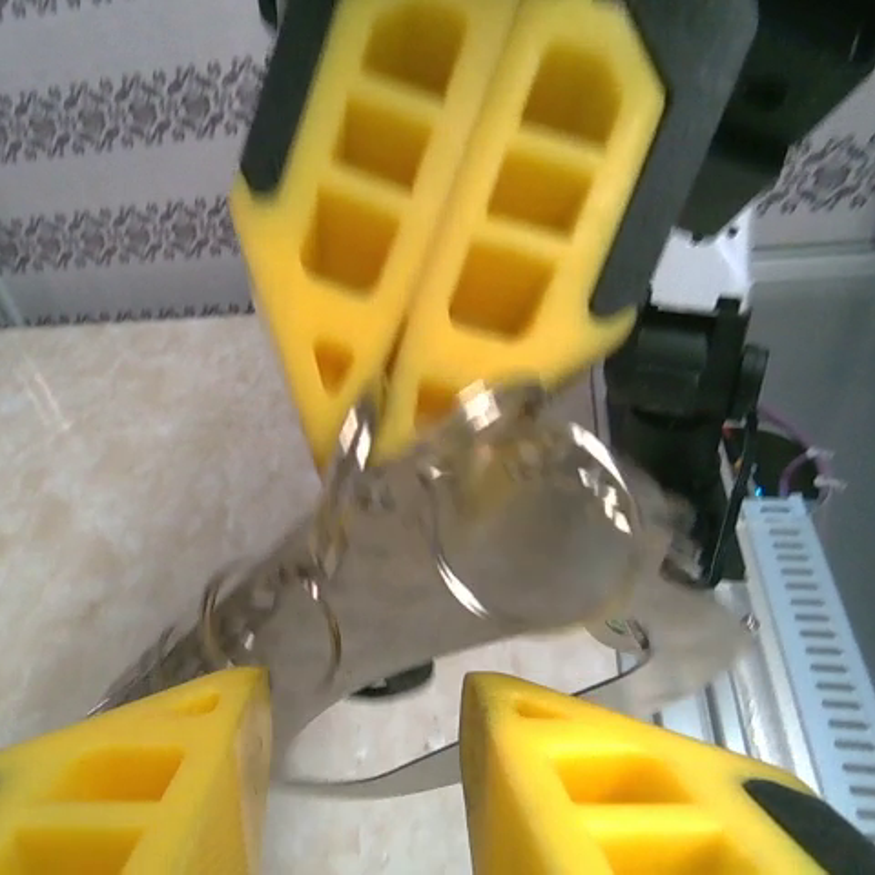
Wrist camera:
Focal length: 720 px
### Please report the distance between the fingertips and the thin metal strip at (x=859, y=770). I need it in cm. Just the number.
38.1

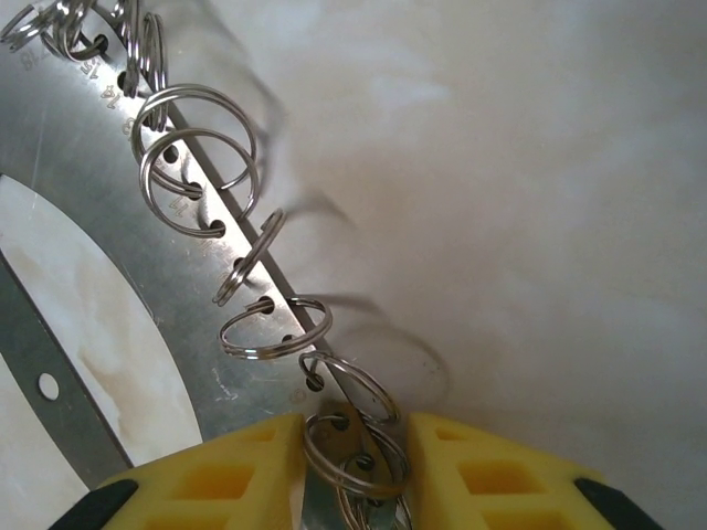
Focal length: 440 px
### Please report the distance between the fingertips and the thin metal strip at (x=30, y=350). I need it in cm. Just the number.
9.3

